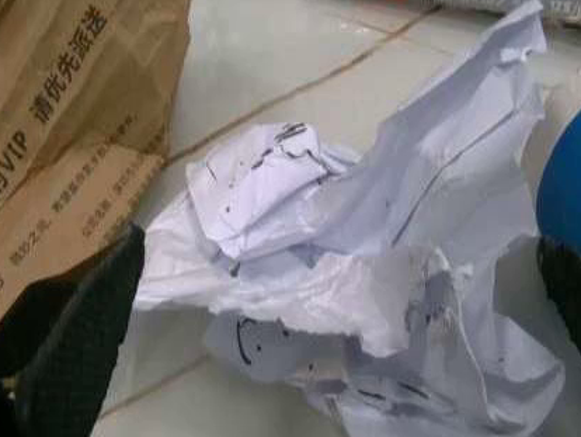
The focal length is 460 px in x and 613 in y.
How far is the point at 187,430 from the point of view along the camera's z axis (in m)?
0.228

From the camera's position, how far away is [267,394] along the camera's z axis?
9.29 inches

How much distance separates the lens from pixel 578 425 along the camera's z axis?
0.676ft

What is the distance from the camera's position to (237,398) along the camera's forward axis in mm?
236

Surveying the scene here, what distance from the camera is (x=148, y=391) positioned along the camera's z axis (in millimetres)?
245

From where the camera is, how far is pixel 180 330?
26.7cm
